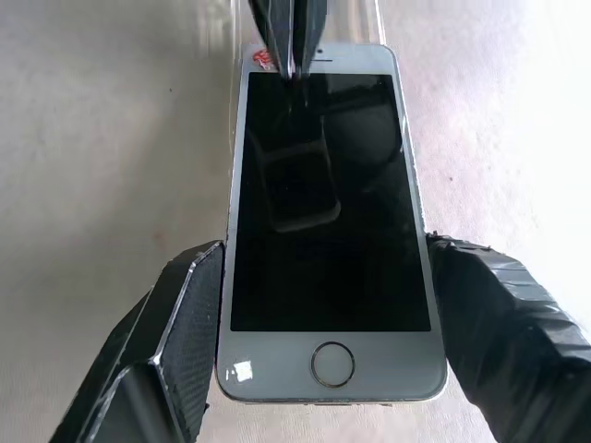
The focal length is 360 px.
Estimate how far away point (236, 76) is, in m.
0.14
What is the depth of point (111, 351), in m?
0.06
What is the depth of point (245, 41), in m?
0.14
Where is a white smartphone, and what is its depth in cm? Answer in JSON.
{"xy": [329, 320], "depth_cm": 9.0}
